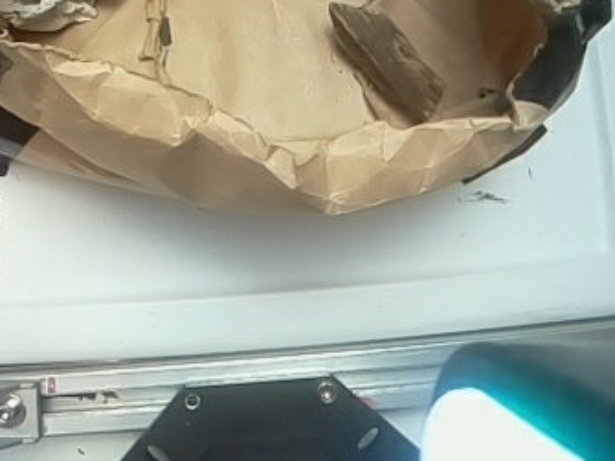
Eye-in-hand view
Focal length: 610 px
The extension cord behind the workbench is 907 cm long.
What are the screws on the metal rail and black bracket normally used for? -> Fastening parts together
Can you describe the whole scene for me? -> A crumpled brown paper container with a folded rim sits on a white surface, holding a rough dark brown piece and a few other scraps. Below it runs a silvery metal rail with a black bracket and screws. A dark rounded object with a bright teal and white glow fills the lower right corner.
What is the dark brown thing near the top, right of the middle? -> A rough piece of wood or bark
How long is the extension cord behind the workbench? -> The extension cord behind the workbench is 907 cm long.
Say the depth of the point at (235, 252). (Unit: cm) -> 29.9 centimetres
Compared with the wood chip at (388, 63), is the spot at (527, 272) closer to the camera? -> no
